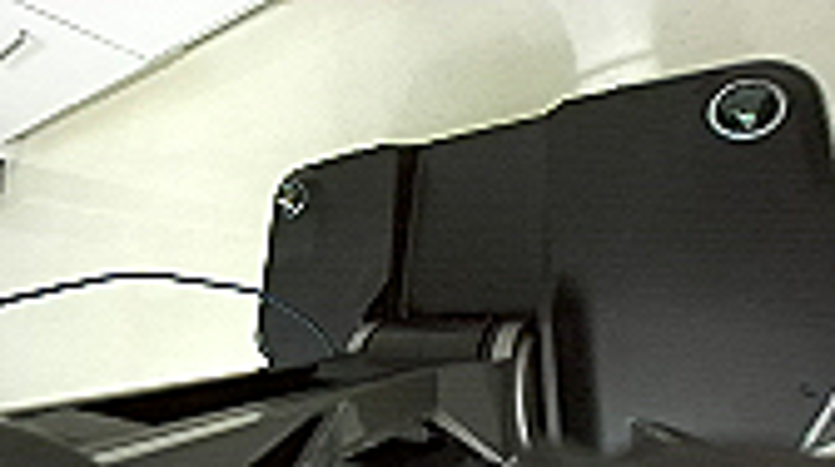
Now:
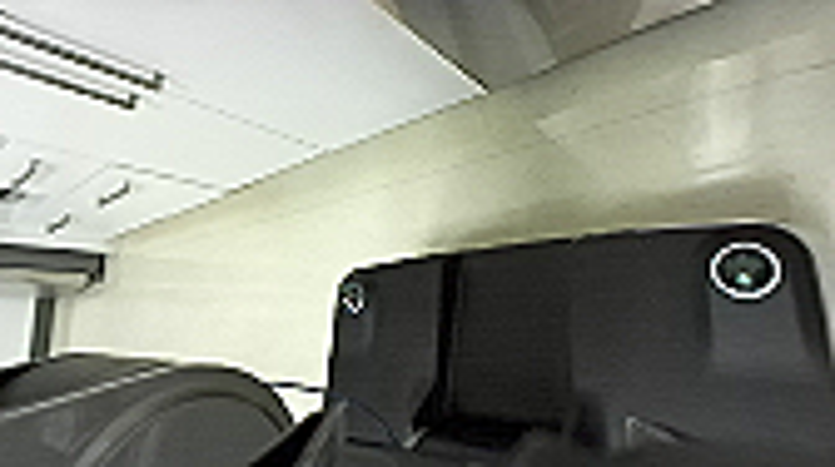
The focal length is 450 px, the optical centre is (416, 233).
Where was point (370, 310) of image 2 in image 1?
[311, 212]
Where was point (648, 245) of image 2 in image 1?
[637, 98]
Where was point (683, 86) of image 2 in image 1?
out of view
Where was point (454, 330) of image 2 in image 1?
[410, 226]
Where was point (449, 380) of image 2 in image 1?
[405, 279]
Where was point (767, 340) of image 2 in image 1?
[770, 183]
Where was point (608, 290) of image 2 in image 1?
[591, 151]
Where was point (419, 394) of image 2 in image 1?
[371, 295]
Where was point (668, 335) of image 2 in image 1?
[659, 192]
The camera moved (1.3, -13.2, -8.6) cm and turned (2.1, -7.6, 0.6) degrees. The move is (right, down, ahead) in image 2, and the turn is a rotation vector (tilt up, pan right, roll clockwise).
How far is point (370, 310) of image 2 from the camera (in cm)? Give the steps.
In image 1: (311, 212)
Lens distortion: small
With the camera's turn undone = (311, 212) rotated by (-2.1, 7.6, -0.6) degrees = (372, 230)
Parallax in y = 230 − 310 = -80 px
Pixels from centre = 230 − 233 = -3 px
Depth = (focal length × move down − pixels from centre × move ahead) / parallax = (450 × (-13.2) − (-3) × (-8.6)) / (-80) = (-5940 − 25.8) / (-80) = -5965.8 / (-80) = 74.6 cm
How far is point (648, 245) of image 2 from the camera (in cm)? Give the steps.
In image 1: (637, 98)
Lens distortion: small
With the camera's turn undone = (637, 98) rotated by (-2.1, 7.6, -0.6) degrees = (712, 103)
Parallax in y = 103 − 245 = -142 px
Pixels from centre = 103 − 233 = -130 px
Depth = (focal length × move down − pixels from centre × move ahead) / parallax = (450 × (-13.2) − (-130) × (-8.6)) / (-142) = (-5940 − 1118) / (-142) = -7058 / (-142) = 49.7 cm
